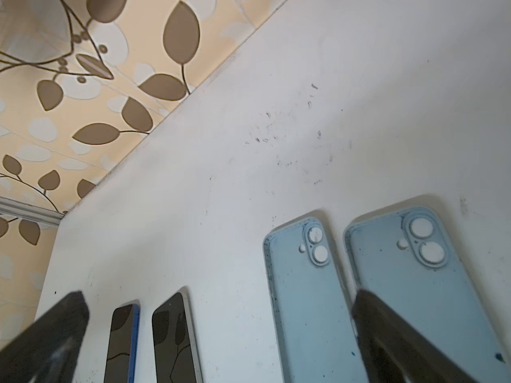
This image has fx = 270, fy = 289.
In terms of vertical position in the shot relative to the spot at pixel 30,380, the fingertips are further up.
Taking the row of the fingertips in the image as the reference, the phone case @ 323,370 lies below it.
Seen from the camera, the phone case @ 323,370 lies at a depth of 21.9 centimetres.
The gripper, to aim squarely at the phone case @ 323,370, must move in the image down.
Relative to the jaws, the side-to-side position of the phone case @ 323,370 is 8.6 centimetres right.
